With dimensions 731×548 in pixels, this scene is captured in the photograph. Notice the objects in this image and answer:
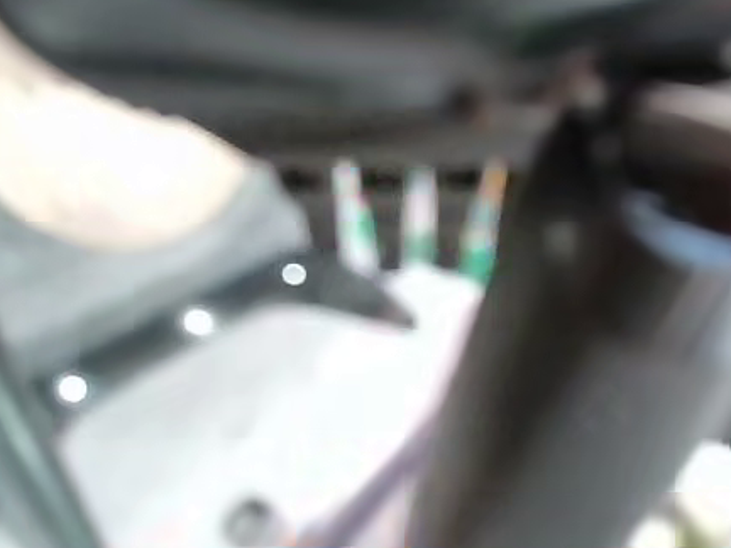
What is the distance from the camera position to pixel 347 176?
0.373ft

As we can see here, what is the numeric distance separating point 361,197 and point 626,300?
86mm

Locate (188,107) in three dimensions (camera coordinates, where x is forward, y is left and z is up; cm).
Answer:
(7.0, 2.2, 2.1)

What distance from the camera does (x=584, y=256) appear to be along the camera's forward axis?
0.050m

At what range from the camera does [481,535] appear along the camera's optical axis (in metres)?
0.075

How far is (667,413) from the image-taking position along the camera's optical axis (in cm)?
5.3

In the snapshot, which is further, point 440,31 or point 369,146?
point 369,146

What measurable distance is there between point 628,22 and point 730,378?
0.121 feet

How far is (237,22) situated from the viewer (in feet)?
0.162

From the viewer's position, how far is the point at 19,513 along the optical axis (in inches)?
14.95

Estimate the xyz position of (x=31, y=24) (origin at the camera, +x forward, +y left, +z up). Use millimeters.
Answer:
(55, 32, 24)

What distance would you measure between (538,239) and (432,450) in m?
0.041

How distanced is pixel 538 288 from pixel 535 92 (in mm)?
20

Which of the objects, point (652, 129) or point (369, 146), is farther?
point (369, 146)

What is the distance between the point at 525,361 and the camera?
0.058 metres

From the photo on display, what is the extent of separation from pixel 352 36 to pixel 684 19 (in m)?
0.029

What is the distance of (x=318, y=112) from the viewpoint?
65 mm

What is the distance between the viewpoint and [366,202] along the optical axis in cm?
13.0

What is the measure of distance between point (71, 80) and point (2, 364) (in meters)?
0.331

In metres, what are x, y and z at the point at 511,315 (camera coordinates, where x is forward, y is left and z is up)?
(0.059, -0.017, -0.005)

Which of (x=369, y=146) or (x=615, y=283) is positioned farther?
(x=369, y=146)
